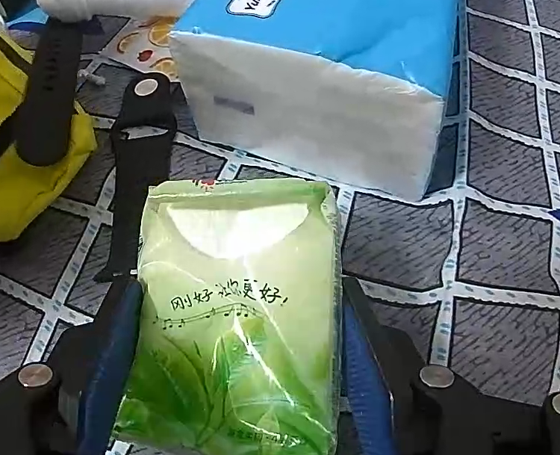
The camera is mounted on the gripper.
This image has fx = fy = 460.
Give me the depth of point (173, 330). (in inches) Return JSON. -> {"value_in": 4.2}
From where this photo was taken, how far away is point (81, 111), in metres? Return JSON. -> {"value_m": 0.162}
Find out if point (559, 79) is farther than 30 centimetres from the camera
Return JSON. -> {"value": false}
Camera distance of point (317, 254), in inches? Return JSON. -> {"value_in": 4.3}
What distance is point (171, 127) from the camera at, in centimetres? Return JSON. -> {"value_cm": 17.4}
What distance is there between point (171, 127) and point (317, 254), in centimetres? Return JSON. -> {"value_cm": 9.4}
